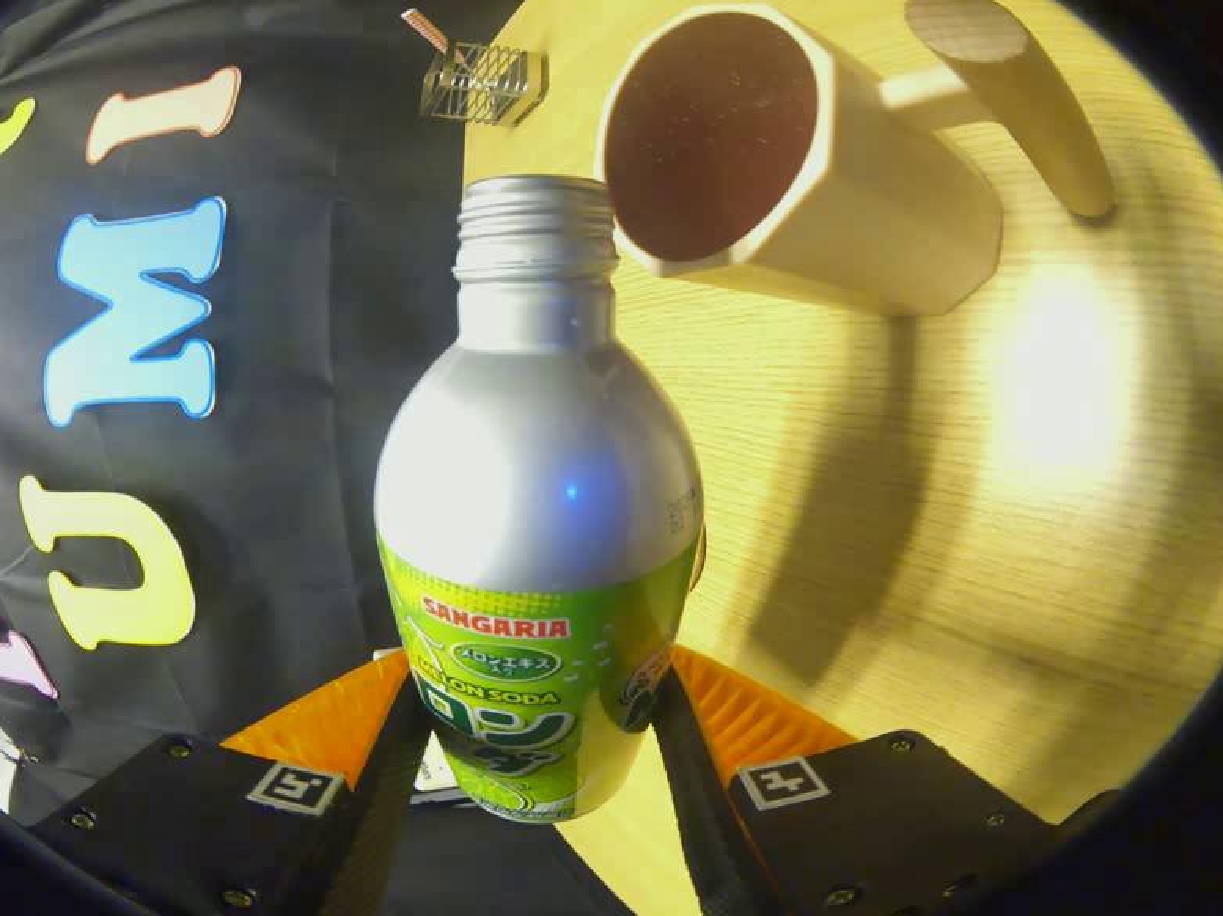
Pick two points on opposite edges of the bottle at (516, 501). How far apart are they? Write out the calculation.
Physical size ≈ 5.7 cm
Edges: (376, 521), (700, 475)
Apparent size = √((700 − 376)² + (521 − 475)²) = 327 px
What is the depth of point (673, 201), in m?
0.14
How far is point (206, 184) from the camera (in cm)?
51.6
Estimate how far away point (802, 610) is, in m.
0.21
